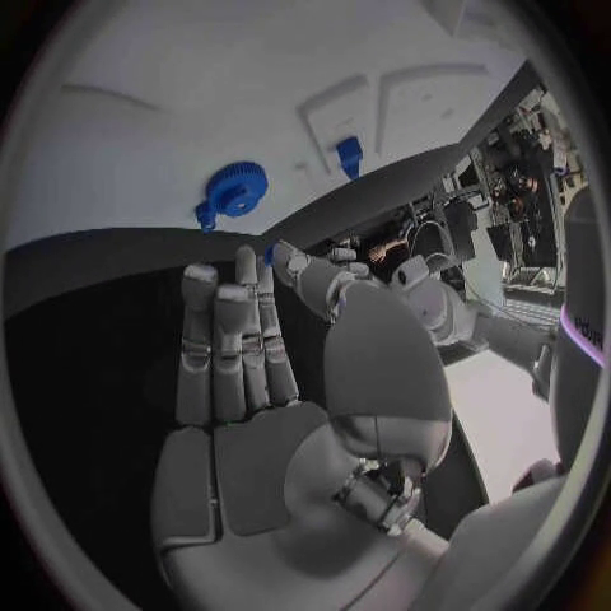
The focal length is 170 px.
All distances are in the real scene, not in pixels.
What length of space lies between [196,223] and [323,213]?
0.273m

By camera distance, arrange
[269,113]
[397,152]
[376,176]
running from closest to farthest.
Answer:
[269,113] < [397,152] < [376,176]

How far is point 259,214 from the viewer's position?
238mm

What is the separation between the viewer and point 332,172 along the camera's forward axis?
18.4 cm

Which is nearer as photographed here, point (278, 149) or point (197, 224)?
point (278, 149)

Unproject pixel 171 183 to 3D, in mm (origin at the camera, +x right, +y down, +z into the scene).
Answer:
(-104, -77, 101)

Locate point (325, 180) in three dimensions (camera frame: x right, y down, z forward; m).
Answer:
(0.034, -0.137, 0.213)

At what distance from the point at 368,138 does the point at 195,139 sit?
0.163 meters

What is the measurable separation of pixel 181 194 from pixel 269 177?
9.1 centimetres

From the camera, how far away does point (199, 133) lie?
0.078 metres

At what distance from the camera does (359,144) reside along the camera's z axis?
0.423ft

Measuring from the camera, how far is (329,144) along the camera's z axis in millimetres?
132

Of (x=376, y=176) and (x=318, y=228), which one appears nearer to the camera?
(x=376, y=176)

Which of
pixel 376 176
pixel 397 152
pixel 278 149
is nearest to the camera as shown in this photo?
pixel 278 149

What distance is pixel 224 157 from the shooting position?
0.109 meters

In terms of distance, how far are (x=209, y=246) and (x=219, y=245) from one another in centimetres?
2.3

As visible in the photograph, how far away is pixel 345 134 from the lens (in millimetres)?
124

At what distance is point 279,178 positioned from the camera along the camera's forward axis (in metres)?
0.174

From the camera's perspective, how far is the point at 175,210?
0.133m

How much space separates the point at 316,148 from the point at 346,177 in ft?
0.336

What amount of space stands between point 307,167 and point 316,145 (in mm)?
34

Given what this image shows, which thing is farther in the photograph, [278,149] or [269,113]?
[278,149]

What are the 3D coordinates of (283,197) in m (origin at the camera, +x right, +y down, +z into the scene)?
(-0.025, -0.118, 0.221)
